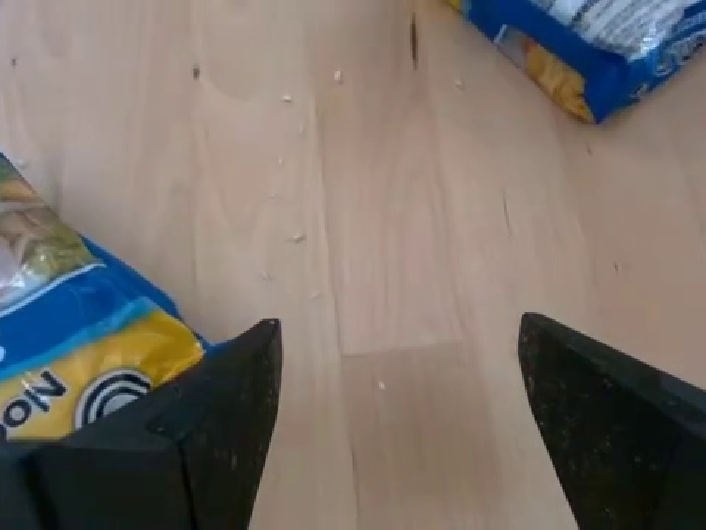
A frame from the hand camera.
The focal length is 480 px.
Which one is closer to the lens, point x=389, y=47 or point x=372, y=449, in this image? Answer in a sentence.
The nearer to the camera, of point x=389, y=47 and point x=372, y=449, is point x=372, y=449.
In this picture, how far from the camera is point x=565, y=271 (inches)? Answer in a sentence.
From the lens, point x=565, y=271 is about 6.7 inches away.
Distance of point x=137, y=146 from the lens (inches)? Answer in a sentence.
The z-distance from the camera to point x=137, y=146 is 6.8 inches.
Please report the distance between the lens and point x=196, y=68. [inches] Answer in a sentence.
The camera sees point x=196, y=68 at a depth of 7.2 inches.
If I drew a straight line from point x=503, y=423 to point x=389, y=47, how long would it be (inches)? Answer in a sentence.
The estimated distance from point x=389, y=47 to point x=503, y=423 is 5.8 inches.
